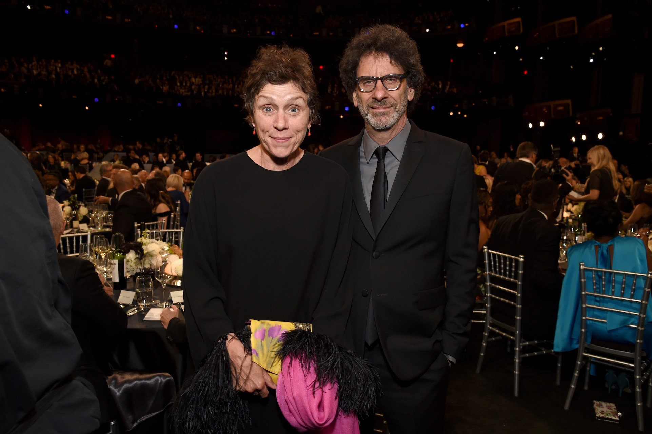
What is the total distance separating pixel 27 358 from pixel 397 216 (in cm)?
126

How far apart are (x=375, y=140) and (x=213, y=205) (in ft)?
2.50

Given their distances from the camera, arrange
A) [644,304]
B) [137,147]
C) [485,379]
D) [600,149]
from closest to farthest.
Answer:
[644,304] < [485,379] < [600,149] < [137,147]

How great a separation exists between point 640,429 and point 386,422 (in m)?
2.22

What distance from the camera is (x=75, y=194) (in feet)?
29.5

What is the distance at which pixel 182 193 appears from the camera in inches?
272

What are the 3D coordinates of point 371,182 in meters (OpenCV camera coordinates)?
(0.18, -0.13, 1.92)

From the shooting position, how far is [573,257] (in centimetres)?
349

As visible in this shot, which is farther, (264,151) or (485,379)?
(485,379)

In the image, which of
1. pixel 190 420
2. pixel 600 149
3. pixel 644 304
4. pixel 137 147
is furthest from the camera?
pixel 137 147

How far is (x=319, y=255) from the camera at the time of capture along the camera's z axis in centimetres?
149

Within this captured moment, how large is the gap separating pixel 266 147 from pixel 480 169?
7.88 metres

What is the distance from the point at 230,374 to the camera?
137 centimetres

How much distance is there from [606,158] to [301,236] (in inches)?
245

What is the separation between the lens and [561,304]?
11.6ft

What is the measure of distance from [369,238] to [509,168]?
5279 mm

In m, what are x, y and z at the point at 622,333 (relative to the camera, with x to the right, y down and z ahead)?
(2.01, 0.79, 3.32)

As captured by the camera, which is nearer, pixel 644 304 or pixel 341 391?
pixel 341 391

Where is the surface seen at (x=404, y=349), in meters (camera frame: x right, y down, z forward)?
(0.28, 0.48, 1.77)

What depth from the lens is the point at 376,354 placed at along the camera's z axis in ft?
6.08

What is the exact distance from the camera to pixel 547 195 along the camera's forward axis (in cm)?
369

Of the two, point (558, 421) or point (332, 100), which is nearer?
point (558, 421)

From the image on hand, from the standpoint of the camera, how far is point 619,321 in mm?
3275
